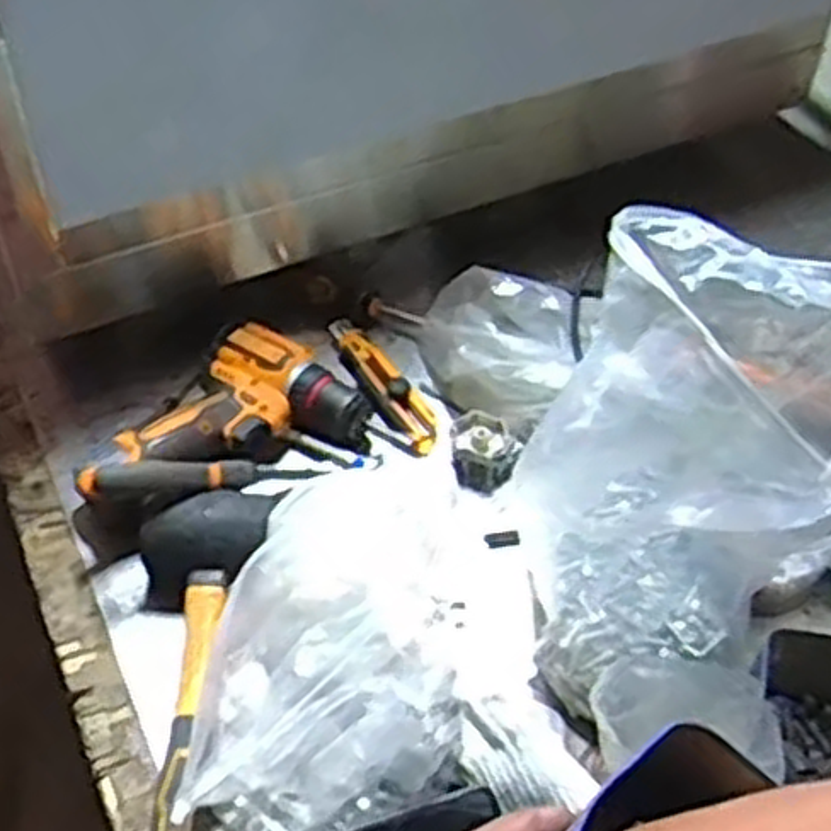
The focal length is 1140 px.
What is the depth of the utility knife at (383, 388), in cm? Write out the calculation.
Edge pixels: (332, 322), (433, 449)
True size across the line of sight ≈ 13.7 cm
Size in the image = sqrt((433 - 332)^2 + (449 - 322)^2) = 162 px
Depth = focal length * true size / size in the image = 1140 * 13.7 / 162 = 96.4 cm
